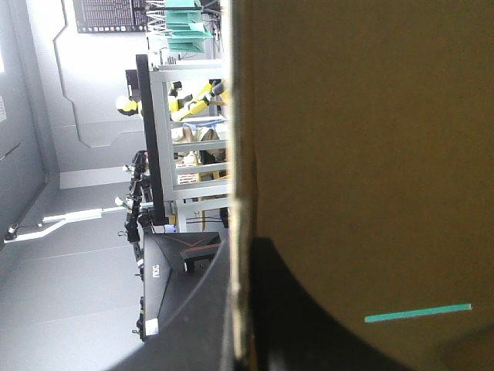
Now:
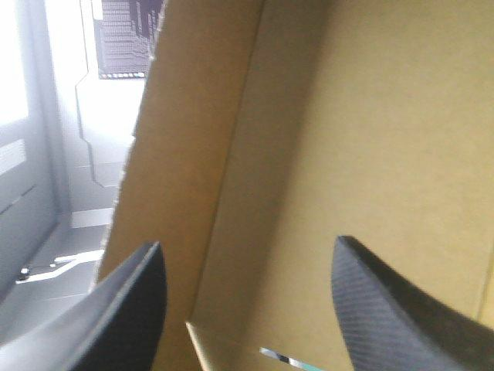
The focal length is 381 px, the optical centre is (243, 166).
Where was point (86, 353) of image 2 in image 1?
on the gripper
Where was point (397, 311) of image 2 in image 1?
on the gripper
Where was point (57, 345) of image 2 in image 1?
on the gripper
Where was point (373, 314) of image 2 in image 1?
on the gripper
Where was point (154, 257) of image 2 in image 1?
on the gripper
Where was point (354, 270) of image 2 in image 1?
on the gripper
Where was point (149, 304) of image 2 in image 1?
on the gripper
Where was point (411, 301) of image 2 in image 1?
on the gripper
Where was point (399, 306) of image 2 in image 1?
on the gripper
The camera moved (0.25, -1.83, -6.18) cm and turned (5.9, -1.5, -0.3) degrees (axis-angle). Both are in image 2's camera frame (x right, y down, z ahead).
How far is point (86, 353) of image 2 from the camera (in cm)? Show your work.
Match in image 1: it moves with the camera, so can't triangulate
Depth by eye ≈ 6.5 cm
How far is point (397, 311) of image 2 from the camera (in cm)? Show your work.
Match in image 1: it moves with the camera, so can't triangulate
Depth by eye ≈ 7.6 cm
